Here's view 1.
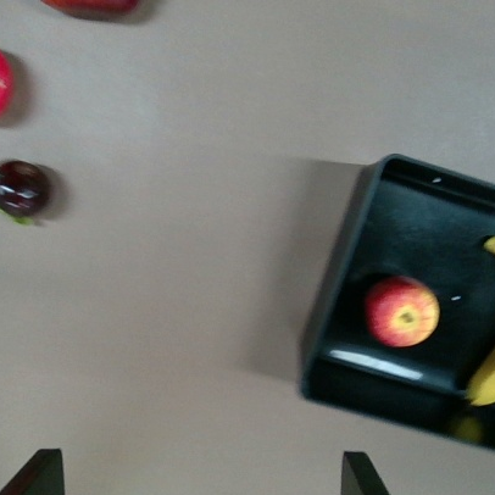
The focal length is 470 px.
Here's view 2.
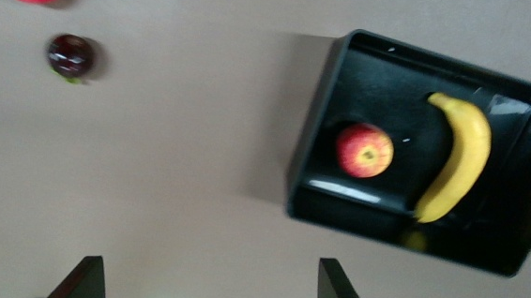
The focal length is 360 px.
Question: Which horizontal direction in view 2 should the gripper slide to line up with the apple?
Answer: Right.

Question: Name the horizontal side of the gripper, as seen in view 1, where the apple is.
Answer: Right.

